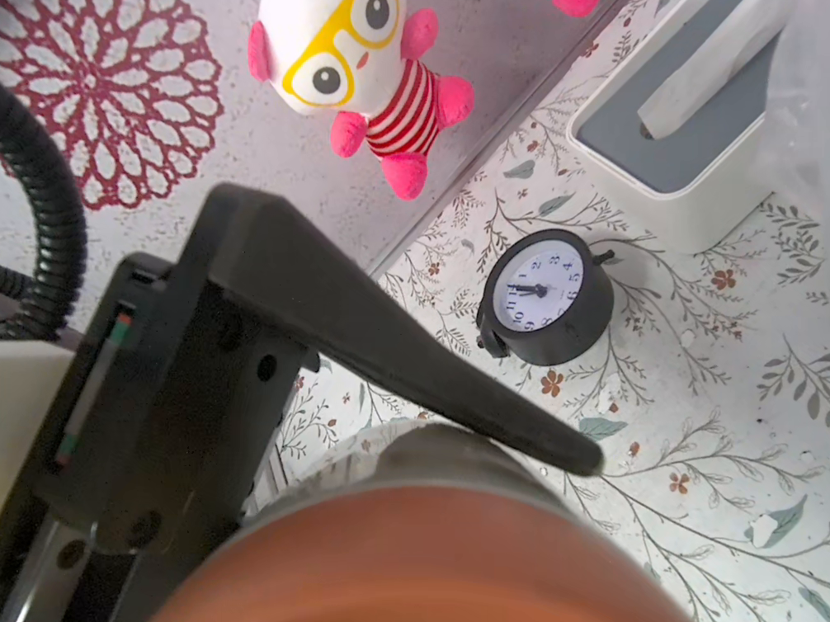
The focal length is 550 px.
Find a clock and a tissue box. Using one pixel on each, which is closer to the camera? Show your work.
Clock: at (546, 308), depth: about 38.6 cm
Tissue box: at (678, 184), depth: about 33.9 cm
Depths: 33.9 < 38.6
Closer to the camera: tissue box
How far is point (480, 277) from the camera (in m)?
0.49
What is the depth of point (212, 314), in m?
0.10
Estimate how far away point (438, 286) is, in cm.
51.9
